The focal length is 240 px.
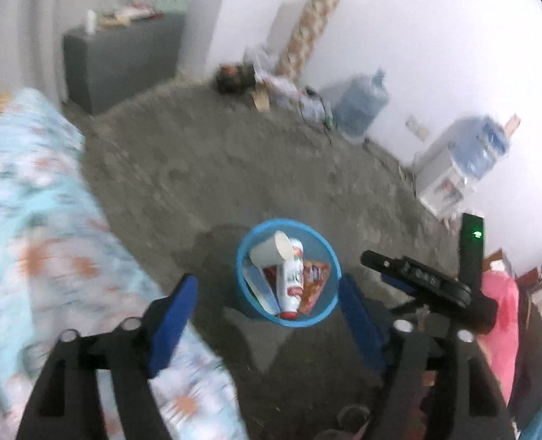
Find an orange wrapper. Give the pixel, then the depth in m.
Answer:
(313, 279), 0.598 m

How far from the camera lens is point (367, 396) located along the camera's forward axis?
61.9cm

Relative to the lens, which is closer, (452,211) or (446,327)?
(446,327)

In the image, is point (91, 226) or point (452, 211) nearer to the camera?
point (91, 226)

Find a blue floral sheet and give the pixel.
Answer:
(14,210)

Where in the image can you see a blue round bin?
(294, 320)

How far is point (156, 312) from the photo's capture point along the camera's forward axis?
81mm

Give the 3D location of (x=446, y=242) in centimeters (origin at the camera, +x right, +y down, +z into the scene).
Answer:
(123.1, 15.0, 132.7)

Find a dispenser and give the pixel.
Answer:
(455, 168)

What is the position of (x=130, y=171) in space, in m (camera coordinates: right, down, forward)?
(-0.515, -0.179, 0.752)

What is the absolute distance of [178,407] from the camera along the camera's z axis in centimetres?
11.3

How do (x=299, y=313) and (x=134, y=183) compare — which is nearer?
(x=299, y=313)

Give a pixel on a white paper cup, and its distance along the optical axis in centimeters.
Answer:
(269, 251), 54.0 centimeters

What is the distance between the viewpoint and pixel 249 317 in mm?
649

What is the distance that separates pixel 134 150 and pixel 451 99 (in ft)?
6.059

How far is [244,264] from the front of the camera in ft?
1.866

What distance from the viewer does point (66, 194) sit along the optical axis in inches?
6.50

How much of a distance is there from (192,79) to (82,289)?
4.744ft

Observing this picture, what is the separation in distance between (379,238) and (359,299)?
3.495 feet

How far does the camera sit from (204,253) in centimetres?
70.8

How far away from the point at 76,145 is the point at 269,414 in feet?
2.722

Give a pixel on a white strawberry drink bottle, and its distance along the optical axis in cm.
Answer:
(290,279), 56.0 cm

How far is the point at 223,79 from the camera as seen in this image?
3.742ft
